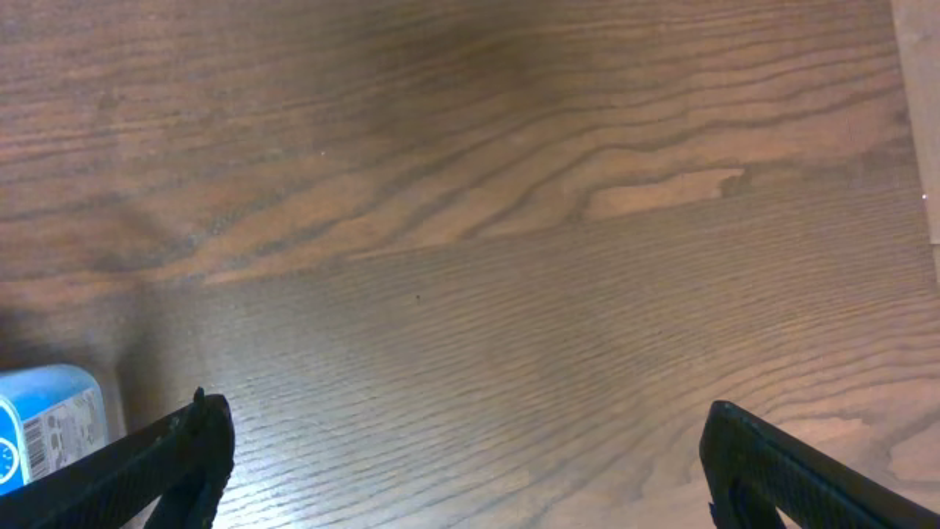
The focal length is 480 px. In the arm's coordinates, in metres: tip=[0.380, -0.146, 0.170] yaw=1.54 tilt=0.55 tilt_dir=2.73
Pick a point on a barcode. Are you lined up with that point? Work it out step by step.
Barcode: pixel (34, 425)
Where the gripper would land: (395, 348)
Gap right in the image ≈ -0.148 m
Gap up in the image ≈ -0.025 m
Image right, in the arm's axes = (cos(yaw), sin(yaw)) = (cos(1.54), sin(1.54)) = (0.031, 1.000)
Image up, in the arm's axes = (-sin(yaw), cos(yaw)) = (-1.000, 0.031)
Move = gap right × image right + gap up × image up = -0.148 × (0.031, 1.000) + (-0.025) × (-1.000, 0.031) = (0.020, -0.149) m
Goal = tip + move = (0.380, -0.146) + (0.020, -0.149) = (0.400, -0.295) m
Distance to move = √(0.020² + (-0.149)²) = 0.150 m
Lined up (within 0.02 m)? 0.150 ≥ 0.02, so no
